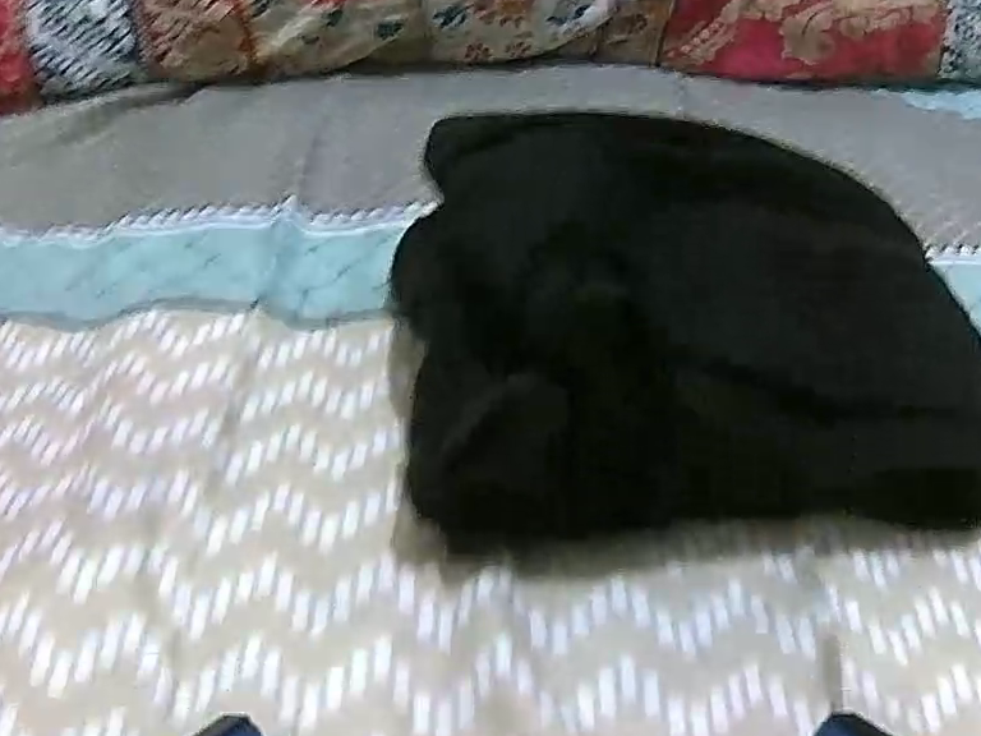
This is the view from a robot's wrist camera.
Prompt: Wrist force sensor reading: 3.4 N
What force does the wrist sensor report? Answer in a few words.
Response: 3.4 N

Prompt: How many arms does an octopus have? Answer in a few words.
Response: Eight arms

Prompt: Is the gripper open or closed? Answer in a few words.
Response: It is open

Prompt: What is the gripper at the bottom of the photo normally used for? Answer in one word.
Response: Grasping

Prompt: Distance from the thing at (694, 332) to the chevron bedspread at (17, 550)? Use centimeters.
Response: 23.3

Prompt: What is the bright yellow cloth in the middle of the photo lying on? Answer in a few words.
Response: The cloth is black, not yellow; it's on a patterned cover

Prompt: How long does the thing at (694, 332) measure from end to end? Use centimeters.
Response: 22.9

